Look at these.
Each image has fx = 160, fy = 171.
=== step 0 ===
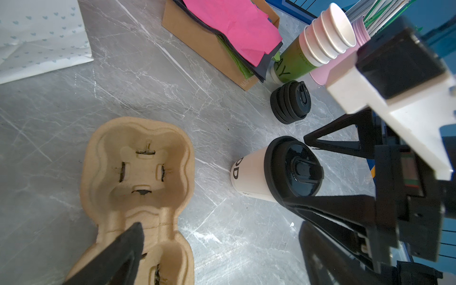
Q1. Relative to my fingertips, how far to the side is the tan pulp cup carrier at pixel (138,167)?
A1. The side offset from the fingertips to the tan pulp cup carrier at pixel (138,167) works out to 4.1 in to the left.

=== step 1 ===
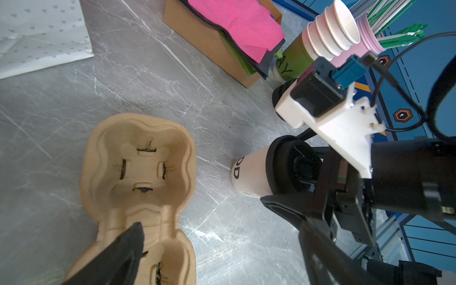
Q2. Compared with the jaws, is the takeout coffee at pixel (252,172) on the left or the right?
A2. From the hand's current position, the takeout coffee at pixel (252,172) is to the right.

